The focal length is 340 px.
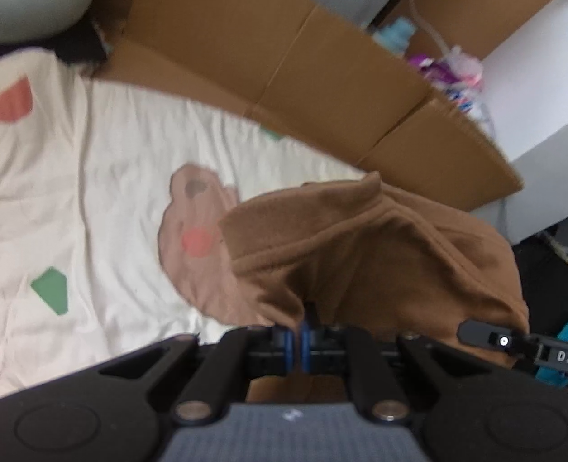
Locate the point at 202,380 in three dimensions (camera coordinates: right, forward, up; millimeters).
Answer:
(-17, 65, -32)

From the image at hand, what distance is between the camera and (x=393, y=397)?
5.9 cm

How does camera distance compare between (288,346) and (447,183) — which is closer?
(288,346)

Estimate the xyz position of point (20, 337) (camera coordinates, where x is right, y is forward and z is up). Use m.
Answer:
(-0.275, 0.254, -0.110)

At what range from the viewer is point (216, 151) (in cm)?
45.2

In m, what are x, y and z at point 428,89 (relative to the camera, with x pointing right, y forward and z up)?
(0.214, 0.435, 0.211)

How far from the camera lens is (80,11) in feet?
1.176

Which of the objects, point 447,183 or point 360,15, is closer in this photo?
point 360,15

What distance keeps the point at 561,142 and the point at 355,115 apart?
0.362m

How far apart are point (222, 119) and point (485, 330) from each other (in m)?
0.440

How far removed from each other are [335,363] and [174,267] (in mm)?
315

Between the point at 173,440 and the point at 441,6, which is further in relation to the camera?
the point at 441,6

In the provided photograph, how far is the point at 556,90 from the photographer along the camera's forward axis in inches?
15.58

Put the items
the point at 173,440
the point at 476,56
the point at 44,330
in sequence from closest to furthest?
1. the point at 173,440
2. the point at 44,330
3. the point at 476,56

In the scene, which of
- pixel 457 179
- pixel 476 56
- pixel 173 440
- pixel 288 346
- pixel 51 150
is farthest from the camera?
pixel 476 56

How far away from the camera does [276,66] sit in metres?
0.491

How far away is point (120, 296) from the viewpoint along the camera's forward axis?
33.1 centimetres

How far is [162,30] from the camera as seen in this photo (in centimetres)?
49.3

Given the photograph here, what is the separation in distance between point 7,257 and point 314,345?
14.66 inches

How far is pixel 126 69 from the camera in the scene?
463mm

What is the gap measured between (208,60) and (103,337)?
18.22 inches

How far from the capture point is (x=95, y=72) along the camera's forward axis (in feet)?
1.401

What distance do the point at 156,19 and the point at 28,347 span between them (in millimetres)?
541
